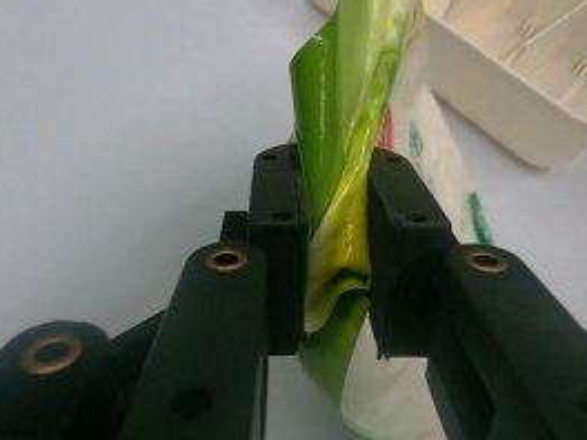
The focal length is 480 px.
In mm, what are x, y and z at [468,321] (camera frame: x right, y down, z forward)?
(24, 14, 67)

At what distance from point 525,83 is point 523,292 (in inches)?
8.96

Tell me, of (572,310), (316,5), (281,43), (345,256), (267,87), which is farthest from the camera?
(316,5)

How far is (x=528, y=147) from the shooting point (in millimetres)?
284

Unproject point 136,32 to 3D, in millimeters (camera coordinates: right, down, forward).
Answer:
(-97, -117, 297)

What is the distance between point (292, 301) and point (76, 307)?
0.146m

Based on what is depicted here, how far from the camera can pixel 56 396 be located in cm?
5.5

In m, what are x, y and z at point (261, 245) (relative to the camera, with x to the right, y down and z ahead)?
(-0.006, 0.004, 0.083)

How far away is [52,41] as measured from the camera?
27.8 centimetres

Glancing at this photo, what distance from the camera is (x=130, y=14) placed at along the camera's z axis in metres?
0.304

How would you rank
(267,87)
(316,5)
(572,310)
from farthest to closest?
(316,5) > (267,87) > (572,310)

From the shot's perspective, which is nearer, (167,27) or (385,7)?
(385,7)

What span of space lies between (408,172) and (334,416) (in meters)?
0.133

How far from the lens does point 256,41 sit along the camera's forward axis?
12.38 inches

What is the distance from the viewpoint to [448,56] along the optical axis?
28.3 cm

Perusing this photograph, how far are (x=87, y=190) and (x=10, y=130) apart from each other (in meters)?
0.054

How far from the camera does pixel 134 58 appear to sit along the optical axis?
11.17 inches

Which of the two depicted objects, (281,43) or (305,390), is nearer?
(305,390)

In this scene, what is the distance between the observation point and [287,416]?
0.193 meters

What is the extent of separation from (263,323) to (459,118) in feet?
0.918

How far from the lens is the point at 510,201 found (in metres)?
0.281

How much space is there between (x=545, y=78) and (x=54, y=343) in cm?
37.2

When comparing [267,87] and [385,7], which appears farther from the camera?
[267,87]
